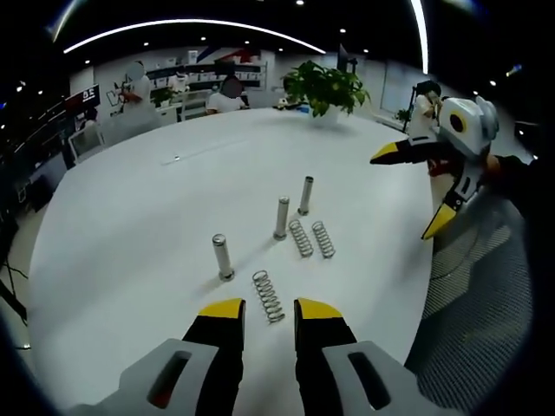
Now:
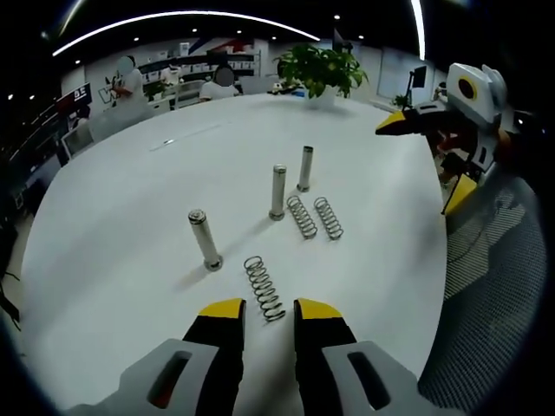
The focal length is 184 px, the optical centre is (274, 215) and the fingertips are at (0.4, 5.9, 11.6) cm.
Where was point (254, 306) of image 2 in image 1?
[260, 310]
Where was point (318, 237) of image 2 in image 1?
[314, 256]
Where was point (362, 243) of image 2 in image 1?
[351, 262]
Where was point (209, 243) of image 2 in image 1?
[226, 260]
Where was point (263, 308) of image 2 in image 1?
[267, 311]
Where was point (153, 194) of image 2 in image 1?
[165, 210]
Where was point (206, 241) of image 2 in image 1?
[224, 258]
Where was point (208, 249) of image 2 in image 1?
[224, 263]
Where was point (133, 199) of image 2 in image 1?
[146, 213]
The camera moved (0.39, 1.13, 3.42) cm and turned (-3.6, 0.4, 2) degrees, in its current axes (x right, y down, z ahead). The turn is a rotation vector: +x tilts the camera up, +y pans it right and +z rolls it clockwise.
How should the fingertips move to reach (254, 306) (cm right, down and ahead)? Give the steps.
In image 1: (260, 310)
Lens distortion: too large to triangulate
Estimated depth ≈ 12.6 cm
Right of the camera ≈ -1.5 cm
Down from the camera ≈ 6.9 cm
Offset = (right, down, depth) − fingertips = (-1.5, 6.9, 12.6) − (0.4, 5.9, 11.6) = (-1.9, 1.0, 1.0) cm
Between the fingers? maybe
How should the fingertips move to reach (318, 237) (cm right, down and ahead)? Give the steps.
In image 1: (314, 256)
Lens distortion: small
Corrected for the turn = (314, 256) rotated by (3.6, -0.4, -2) degrees = (313, 243)
Shift in y = 243 − 237 = 6 px, too small to triangulate
Estimated depth ≈ 17.9 cm
Right of the camera ≈ 4.4 cm
Down from the camera ≈ 2.3 cm
Offset = (right, down, depth) − fingertips = (4.4, 2.3, 17.9) − (0.4, 5.9, 11.6) = (4.0, -3.6, 6.3) cm
Between the fingers? no
